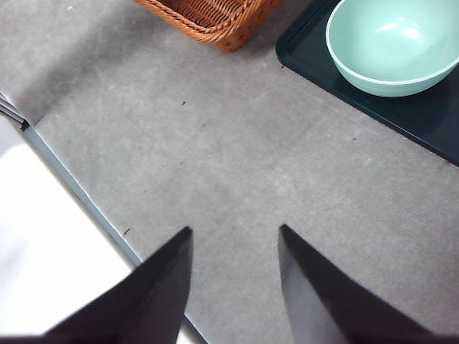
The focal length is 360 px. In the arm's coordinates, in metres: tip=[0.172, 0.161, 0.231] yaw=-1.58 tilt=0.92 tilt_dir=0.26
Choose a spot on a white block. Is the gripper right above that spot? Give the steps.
White block: at (28, 255)
Spot straight below the gripper: (316, 304)
Error right in the image ≈ -0.309 m
Error up in the image ≈ 0.055 m
Image right, in the arm's axes = (cos(yaw), sin(yaw)) = (cos(-1.58), sin(-1.58)) = (-0.009, -1.000)
Image up, in the arm's axes = (-sin(yaw), cos(yaw)) = (1.000, -0.009)
Move = error right * image right + error up * image up = -0.309 * (-0.009, -1.000) + 0.055 * (1.000, -0.009) = (0.058, 0.309) m
New position = tip + move = (0.172, 0.161) + (0.058, 0.309) = (0.230, 0.470) m
Length of the move = sqrt(0.058^2 + 0.309^2) = 0.314 m
Lined up (within 0.02 m)? 0.314 >= 0.02, so no
